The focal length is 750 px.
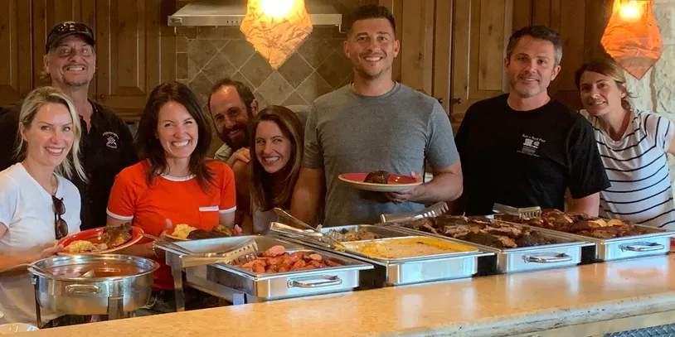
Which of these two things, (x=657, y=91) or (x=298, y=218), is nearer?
(x=298, y=218)

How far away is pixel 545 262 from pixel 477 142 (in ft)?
3.52

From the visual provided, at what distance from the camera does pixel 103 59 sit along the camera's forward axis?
5047mm

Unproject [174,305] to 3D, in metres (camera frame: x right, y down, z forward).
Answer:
(-0.49, 0.41, 2.24)

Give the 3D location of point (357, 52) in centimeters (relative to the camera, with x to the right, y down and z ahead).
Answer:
(8, -45, 291)

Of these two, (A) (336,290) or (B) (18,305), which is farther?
(B) (18,305)

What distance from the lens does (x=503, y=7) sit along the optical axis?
494 centimetres

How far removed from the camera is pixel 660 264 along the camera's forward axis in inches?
89.7

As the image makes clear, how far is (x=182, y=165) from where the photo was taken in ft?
8.83

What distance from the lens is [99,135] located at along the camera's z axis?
3.11 metres

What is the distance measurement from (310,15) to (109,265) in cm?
316

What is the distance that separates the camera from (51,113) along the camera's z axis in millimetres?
2566

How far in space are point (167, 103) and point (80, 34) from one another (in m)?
0.84

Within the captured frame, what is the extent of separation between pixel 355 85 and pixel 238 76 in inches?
98.4

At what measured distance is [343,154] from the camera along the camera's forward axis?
2881 mm

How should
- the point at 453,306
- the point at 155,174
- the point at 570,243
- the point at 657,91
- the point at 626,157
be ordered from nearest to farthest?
the point at 453,306
the point at 570,243
the point at 155,174
the point at 626,157
the point at 657,91

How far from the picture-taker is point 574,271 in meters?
2.17

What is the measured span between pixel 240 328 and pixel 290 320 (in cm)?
12

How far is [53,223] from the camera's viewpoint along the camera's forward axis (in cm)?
249

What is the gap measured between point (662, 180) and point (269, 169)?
1.76 m

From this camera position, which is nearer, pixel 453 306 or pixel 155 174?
pixel 453 306

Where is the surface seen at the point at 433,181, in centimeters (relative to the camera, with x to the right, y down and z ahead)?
(37, 5, 290)

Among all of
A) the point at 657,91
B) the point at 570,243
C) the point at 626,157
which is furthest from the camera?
the point at 657,91
